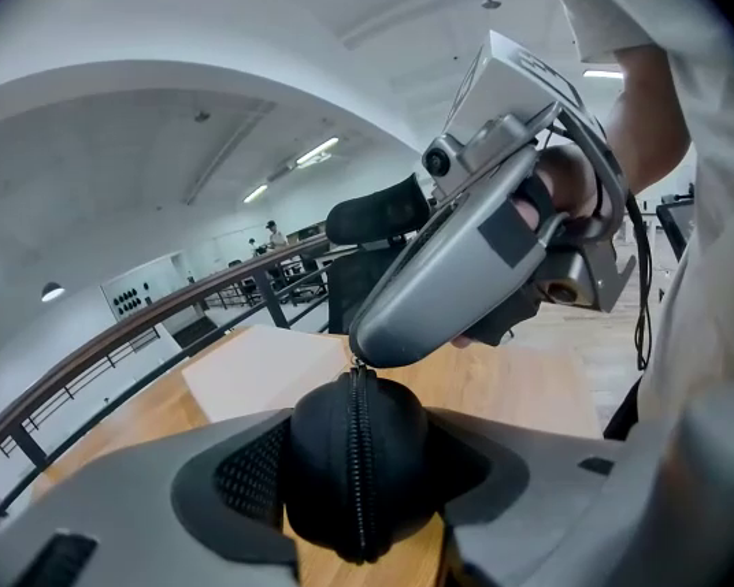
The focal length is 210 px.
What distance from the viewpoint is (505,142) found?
0.239ft

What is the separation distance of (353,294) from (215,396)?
52.7 centimetres

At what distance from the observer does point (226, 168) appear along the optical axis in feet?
11.984

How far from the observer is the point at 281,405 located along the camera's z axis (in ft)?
0.846

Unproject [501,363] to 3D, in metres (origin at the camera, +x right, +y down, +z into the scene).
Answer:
(0.217, 0.108, 0.290)

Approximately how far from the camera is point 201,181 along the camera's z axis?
3592 mm

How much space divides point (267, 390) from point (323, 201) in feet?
17.224

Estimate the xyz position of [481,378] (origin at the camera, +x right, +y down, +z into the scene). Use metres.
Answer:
(0.173, 0.125, 0.276)

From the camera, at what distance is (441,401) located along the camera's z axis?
25.8cm

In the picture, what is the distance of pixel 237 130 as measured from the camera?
8.612 feet

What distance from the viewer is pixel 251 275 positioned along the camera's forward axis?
93.2cm

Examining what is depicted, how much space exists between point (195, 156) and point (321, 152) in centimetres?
251.9

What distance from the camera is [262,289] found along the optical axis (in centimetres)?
101.0

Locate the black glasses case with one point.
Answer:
(355, 474)

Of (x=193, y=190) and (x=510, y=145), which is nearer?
(x=510, y=145)

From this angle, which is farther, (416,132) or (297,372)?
(416,132)

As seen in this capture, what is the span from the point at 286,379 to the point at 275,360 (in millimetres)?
72

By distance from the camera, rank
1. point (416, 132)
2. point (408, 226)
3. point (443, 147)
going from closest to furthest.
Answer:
1. point (443, 147)
2. point (408, 226)
3. point (416, 132)
